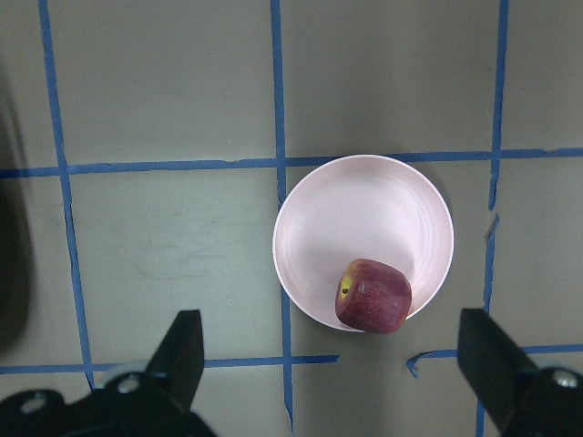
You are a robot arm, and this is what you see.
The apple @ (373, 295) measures 7.7 centimetres across.
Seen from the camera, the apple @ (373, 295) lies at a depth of 41.6 centimetres.
